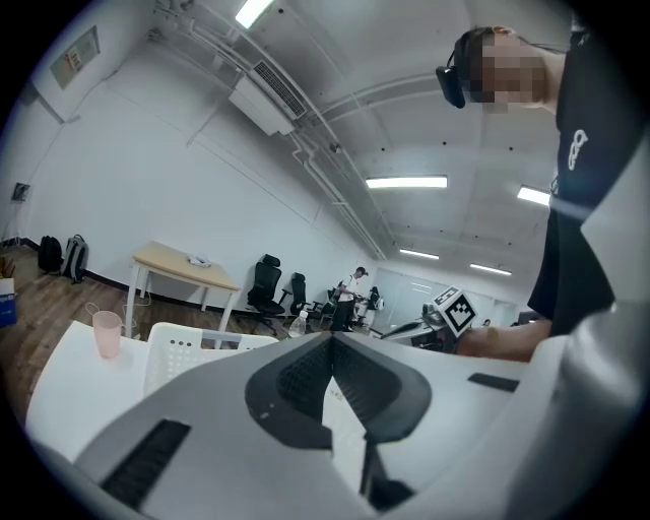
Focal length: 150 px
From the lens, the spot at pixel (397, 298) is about 487 cm away.
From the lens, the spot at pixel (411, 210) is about 367 cm away.
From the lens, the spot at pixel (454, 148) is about 168 cm away.
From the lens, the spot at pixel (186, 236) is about 157 cm away.
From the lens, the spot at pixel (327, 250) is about 376 cm away.
